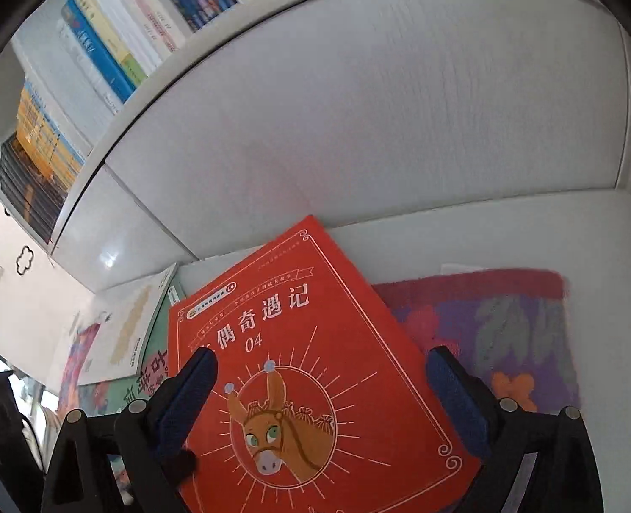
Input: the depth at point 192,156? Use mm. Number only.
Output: 193
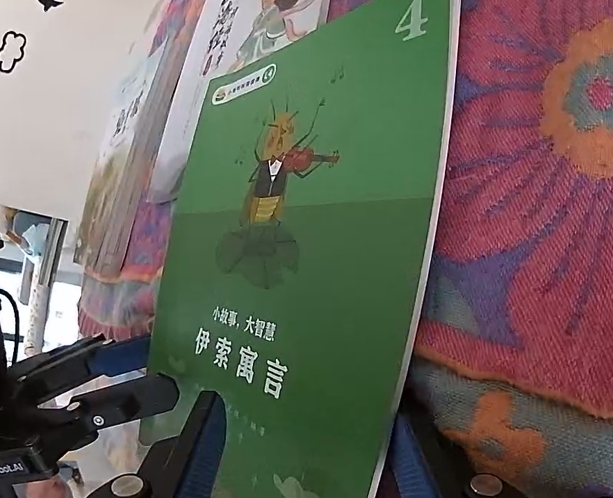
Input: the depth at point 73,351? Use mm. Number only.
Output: 234
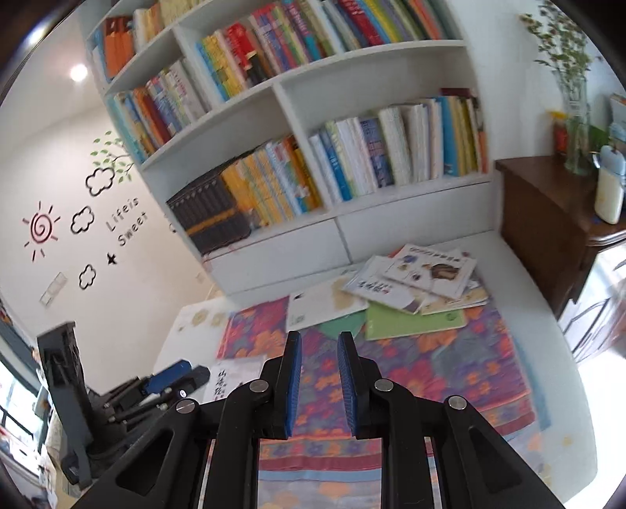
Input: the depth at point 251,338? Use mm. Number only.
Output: 665
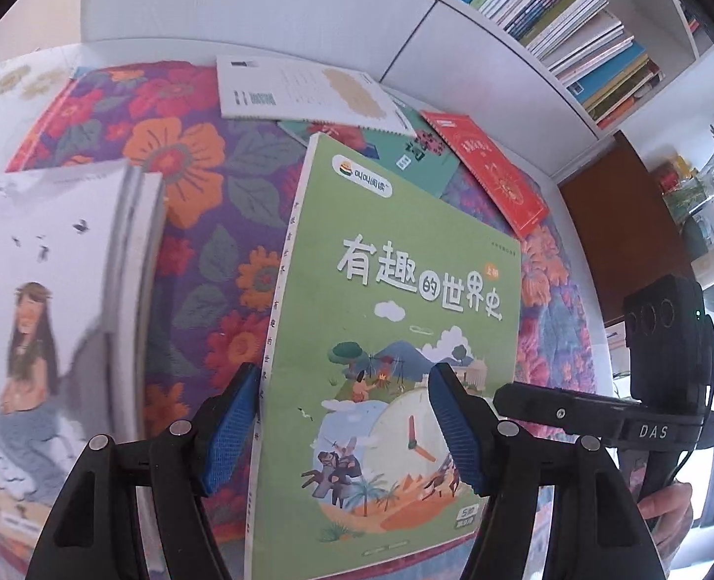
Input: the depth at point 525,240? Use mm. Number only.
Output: 368
